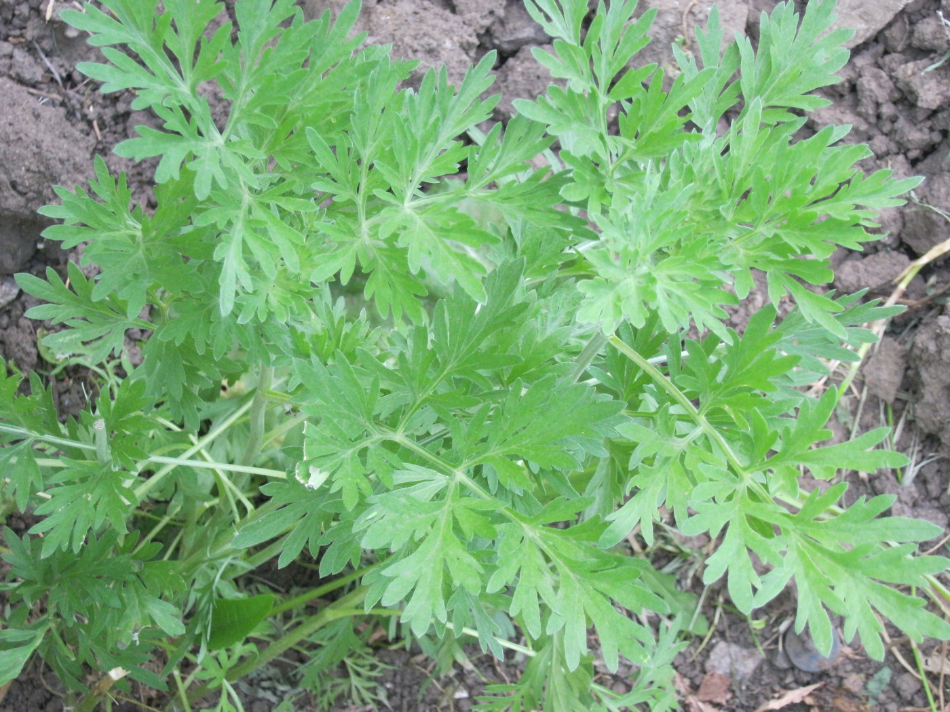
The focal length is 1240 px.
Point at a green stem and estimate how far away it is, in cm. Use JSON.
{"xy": [691, 413], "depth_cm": 51.3}
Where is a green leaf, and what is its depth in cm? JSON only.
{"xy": [237, 619], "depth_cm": 58.6}
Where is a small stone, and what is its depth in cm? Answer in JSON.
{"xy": [809, 651], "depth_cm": 73.9}
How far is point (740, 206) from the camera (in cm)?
51.0
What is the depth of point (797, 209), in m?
0.494
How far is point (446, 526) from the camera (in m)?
0.491
